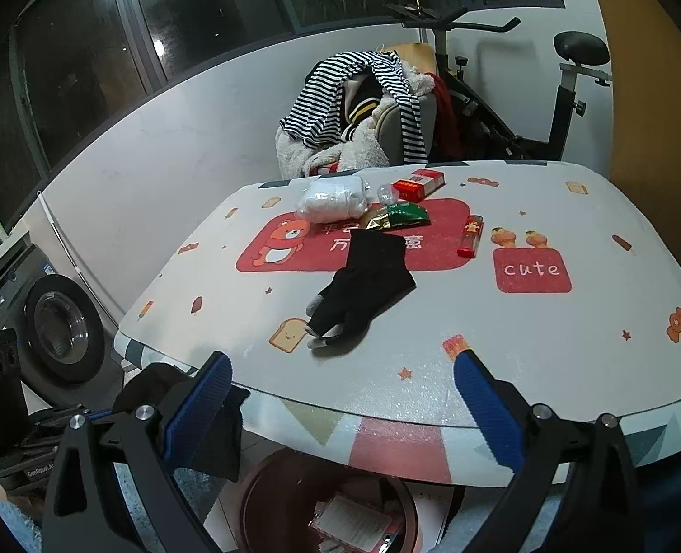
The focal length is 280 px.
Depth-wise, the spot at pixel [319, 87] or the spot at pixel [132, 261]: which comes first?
The spot at pixel [319, 87].

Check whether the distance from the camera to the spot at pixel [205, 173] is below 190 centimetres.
Yes.

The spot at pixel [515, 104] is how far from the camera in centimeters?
~91.2 centimetres.

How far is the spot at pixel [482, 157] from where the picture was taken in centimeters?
~97.5 centimetres.

